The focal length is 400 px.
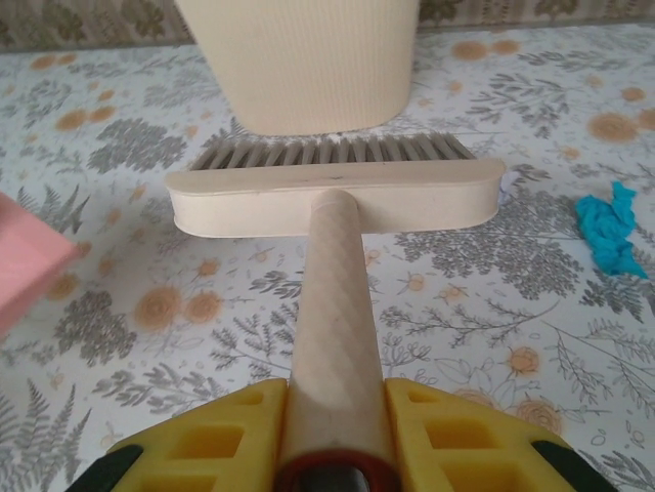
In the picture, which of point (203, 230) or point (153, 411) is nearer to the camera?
point (203, 230)

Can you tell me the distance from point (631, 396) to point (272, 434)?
280mm

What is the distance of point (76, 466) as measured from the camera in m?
0.281

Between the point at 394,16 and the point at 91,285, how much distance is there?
1.159 feet

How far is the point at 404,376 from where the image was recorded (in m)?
0.282

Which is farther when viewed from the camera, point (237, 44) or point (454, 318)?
point (237, 44)

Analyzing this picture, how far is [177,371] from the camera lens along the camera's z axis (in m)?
0.308

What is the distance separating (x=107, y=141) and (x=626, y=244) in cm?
53.3

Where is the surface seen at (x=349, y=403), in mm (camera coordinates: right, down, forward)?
(4, 31, 78)

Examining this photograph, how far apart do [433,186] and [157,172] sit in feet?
1.162

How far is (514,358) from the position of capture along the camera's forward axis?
0.277 m

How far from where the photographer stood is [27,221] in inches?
8.60

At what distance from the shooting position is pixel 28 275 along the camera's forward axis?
0.199 metres

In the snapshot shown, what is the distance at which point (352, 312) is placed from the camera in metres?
0.104

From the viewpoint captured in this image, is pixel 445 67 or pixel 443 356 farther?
pixel 445 67

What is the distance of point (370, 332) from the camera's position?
0.101 metres

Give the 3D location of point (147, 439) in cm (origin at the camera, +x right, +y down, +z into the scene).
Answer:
(-3.2, 3.3, 6.8)
